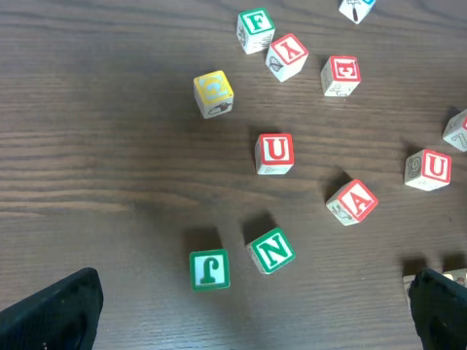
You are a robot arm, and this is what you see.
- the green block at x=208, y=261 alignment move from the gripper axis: Left: 0.035 meters, then down: 0.101 meters
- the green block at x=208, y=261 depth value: 0.253 meters
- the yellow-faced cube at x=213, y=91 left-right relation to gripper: Left
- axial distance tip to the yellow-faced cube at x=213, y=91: 0.229 meters
